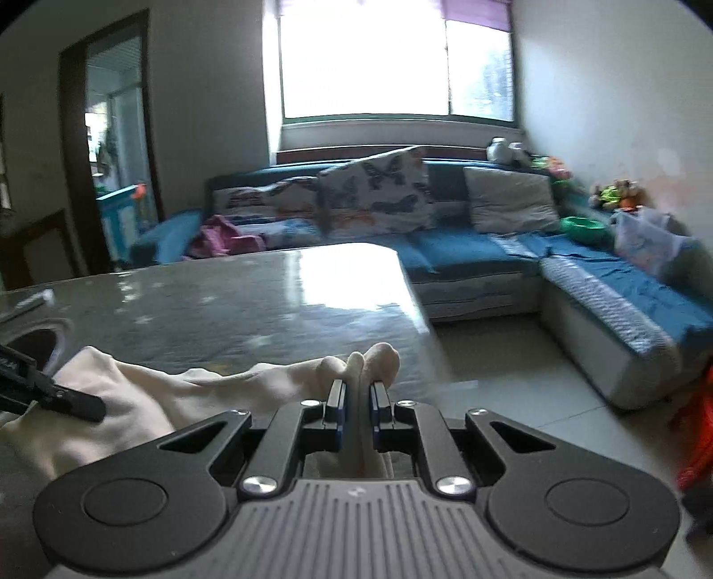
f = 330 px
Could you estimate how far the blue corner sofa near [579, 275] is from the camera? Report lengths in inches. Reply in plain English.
Roughly 43.3 inches.
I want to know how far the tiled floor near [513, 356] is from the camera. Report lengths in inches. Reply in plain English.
Around 48.3 inches.
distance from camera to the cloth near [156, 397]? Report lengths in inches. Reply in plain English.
I'd say 7.0 inches.
